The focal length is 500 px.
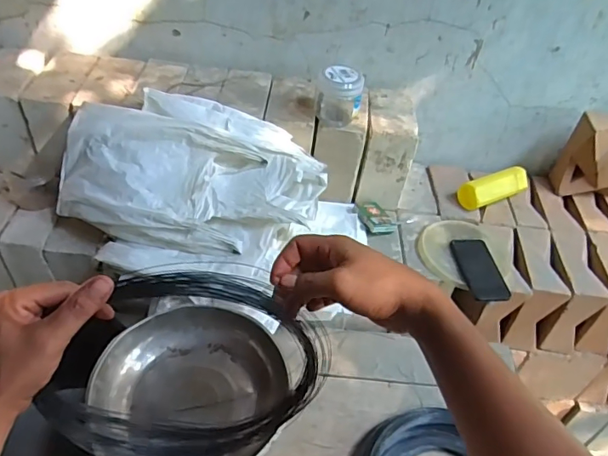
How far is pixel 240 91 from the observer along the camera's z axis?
1082 mm

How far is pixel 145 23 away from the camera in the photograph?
1.107 m

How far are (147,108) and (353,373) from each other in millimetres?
665

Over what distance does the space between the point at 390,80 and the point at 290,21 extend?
0.889ft

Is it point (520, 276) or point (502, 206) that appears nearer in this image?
point (520, 276)

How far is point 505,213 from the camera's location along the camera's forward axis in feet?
3.942

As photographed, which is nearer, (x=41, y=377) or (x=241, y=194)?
(x=41, y=377)

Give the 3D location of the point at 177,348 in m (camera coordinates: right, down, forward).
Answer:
(-0.178, 0.169, 0.698)

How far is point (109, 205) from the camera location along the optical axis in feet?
2.986

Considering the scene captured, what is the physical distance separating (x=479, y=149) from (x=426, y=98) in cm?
21.2

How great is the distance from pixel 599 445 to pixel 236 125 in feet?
4.349

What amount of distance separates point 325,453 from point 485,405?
0.577 m

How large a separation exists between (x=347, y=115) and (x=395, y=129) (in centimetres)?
10.6

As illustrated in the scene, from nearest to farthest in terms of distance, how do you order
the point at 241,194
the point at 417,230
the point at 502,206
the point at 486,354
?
1. the point at 486,354
2. the point at 241,194
3. the point at 417,230
4. the point at 502,206

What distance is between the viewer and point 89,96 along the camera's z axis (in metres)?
1.004

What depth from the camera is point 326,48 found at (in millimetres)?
1139

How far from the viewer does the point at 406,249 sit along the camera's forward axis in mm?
1053

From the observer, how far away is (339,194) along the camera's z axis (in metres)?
1.122

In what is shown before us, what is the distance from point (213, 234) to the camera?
0.882 meters

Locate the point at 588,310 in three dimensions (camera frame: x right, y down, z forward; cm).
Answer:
(60.3, 17.5, 105.1)

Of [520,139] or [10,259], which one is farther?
[520,139]

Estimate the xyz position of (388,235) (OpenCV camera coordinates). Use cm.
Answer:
(18.4, 1.6, 108.5)

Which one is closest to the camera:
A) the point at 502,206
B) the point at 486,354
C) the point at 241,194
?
the point at 486,354
